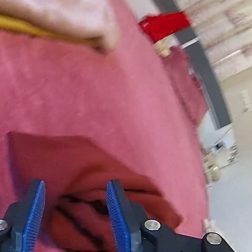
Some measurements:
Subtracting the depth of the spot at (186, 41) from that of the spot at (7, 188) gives -1.63 meters.
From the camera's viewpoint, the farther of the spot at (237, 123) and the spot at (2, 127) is the spot at (237, 123).
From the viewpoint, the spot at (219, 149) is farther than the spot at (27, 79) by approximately 1.82 meters.
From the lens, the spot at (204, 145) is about 2.17 meters away.
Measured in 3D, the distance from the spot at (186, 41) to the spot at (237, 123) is 0.98 meters.
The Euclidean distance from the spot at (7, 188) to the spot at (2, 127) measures 0.06 meters.
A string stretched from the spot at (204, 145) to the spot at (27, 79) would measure 2.17 meters.
